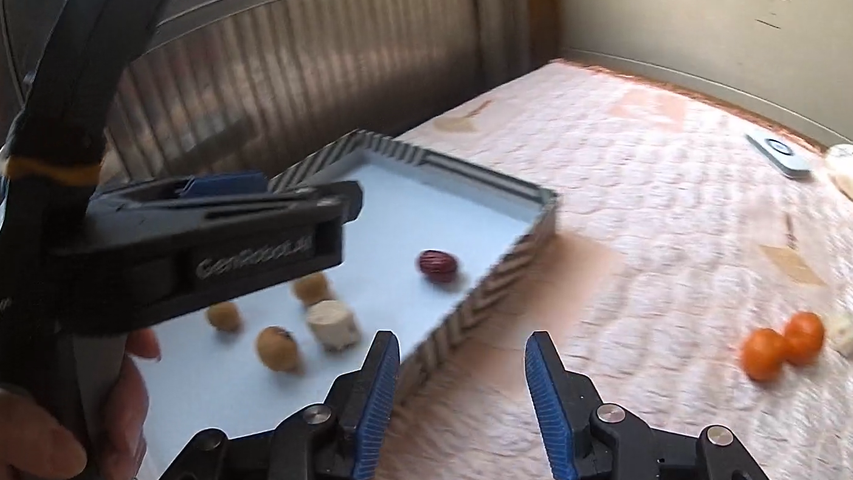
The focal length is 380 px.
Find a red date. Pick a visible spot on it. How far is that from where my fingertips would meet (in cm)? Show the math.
Where the fingertips would meet: at (458, 350), depth ≈ 12.9 cm
Red date: at (438, 264), depth ≈ 23.6 cm
Forward = object depth - fingertip depth = 23.6 - 12.9 = 10.7 cm
Right of the fingertips ≈ -1.2 cm
Down from the fingertips ≈ -2.6 cm
Straight-line distance = √(forward² + right² + down²) = √(10.7² + (-1.2)² + (-2.6)²) = 11.1 cm
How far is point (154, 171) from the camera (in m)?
0.30
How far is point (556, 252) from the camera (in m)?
0.26
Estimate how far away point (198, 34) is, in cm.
27.9
